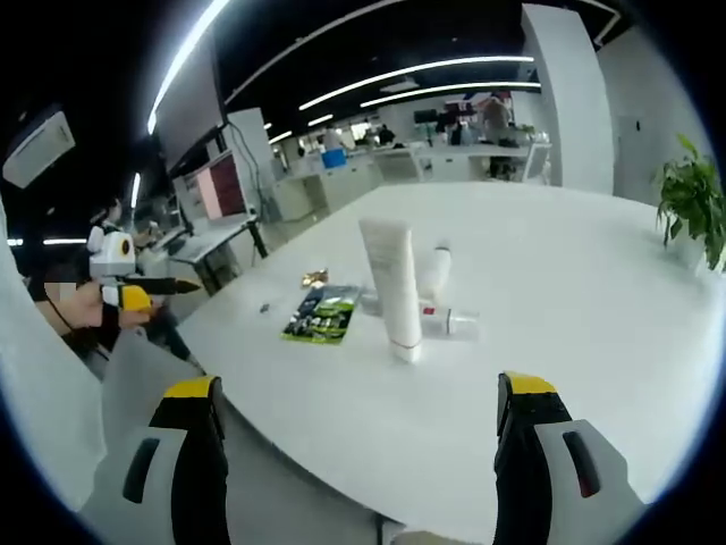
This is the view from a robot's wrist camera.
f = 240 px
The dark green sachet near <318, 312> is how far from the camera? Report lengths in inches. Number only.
16.9
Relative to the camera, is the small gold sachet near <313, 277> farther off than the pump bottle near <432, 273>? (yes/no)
yes
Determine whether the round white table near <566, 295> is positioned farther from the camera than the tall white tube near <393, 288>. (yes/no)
yes
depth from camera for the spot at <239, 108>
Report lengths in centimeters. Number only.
371.7
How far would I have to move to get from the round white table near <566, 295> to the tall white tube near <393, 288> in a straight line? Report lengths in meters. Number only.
0.319
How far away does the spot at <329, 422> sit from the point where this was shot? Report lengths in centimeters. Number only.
24.2
